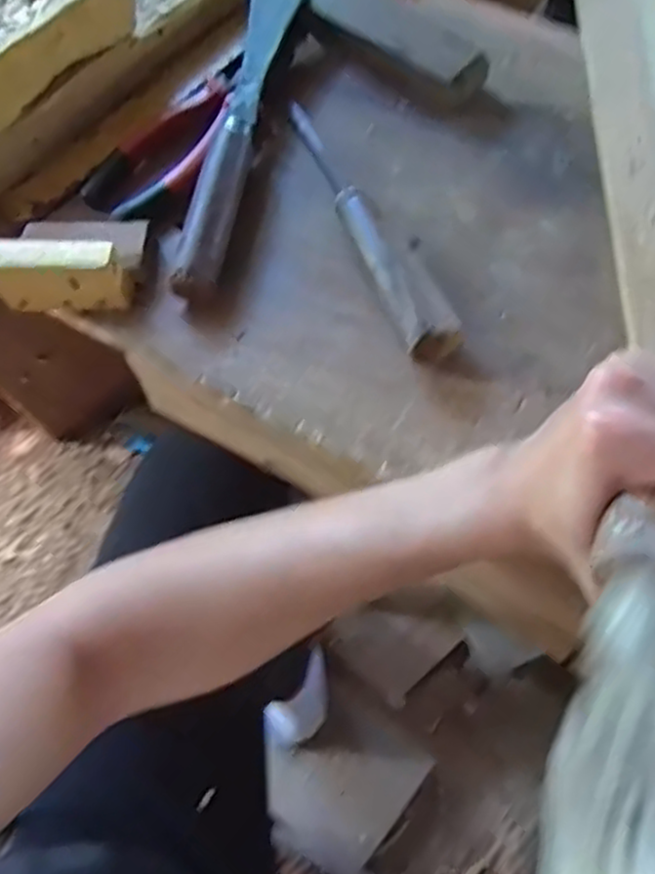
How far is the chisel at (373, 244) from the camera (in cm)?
47.0
